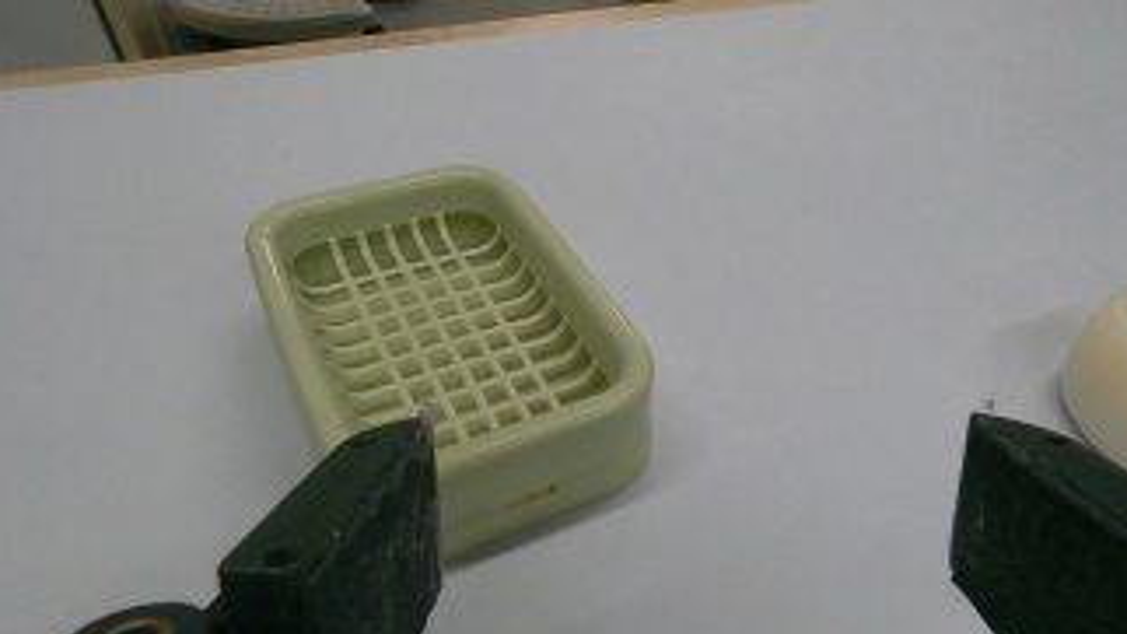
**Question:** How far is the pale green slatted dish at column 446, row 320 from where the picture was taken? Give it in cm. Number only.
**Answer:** 22.2

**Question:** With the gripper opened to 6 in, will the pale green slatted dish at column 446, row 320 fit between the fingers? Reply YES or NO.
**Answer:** YES.

